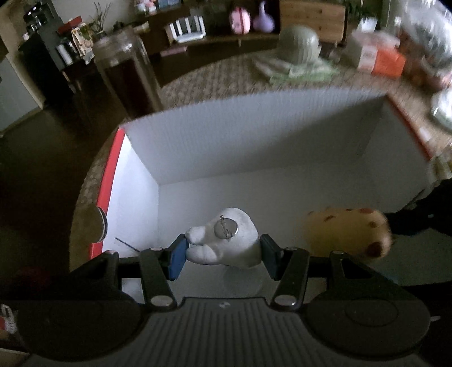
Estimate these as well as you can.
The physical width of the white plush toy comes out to 0.050 m.
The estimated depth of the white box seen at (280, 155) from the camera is 0.232 m.
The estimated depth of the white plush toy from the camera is 0.144 m.
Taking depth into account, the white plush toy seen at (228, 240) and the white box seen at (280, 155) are 0.129 m apart.
